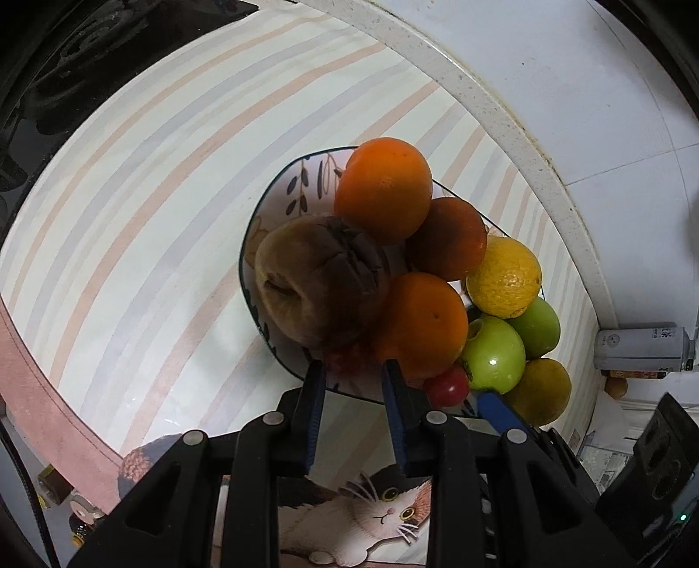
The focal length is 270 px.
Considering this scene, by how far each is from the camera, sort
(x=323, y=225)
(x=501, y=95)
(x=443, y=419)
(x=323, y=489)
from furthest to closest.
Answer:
(x=501, y=95)
(x=323, y=489)
(x=323, y=225)
(x=443, y=419)

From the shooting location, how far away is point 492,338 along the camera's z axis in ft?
0.526

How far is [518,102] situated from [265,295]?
33.3 centimetres

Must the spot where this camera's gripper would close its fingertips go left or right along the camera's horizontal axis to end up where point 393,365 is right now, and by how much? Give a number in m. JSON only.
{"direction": "right", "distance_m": 0.019}

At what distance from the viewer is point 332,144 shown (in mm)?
184

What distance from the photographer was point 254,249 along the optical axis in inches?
5.30

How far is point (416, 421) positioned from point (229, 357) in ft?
0.393

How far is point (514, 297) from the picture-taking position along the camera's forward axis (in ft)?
0.530

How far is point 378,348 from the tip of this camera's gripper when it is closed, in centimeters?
2.0

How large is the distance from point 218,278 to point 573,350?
466 mm

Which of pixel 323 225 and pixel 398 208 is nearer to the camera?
pixel 323 225

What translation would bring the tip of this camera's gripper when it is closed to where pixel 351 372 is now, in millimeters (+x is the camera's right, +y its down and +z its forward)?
(0, 8, 17)

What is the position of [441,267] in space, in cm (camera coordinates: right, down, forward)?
(5.4, -1.8, 15.3)

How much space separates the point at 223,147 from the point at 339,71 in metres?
0.141

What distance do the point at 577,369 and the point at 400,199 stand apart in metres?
0.432

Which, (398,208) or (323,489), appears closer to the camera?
(398,208)

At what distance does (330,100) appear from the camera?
186 mm

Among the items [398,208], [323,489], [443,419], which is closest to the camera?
[443,419]

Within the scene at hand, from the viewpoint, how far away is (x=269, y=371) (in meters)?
0.159

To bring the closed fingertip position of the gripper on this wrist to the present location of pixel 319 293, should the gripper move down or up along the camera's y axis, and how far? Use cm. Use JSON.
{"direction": "up", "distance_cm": 3.6}

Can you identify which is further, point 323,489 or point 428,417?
point 323,489

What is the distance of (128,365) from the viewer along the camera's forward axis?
0.124 meters

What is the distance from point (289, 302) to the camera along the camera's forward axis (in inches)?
4.39

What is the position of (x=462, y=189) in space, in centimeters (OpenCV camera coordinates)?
(10.7, -10.4, 22.9)

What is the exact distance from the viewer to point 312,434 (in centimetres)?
7.8

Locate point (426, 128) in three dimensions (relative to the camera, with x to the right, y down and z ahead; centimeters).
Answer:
(7.4, -16.7, 22.1)

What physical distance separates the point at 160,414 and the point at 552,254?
45.0cm
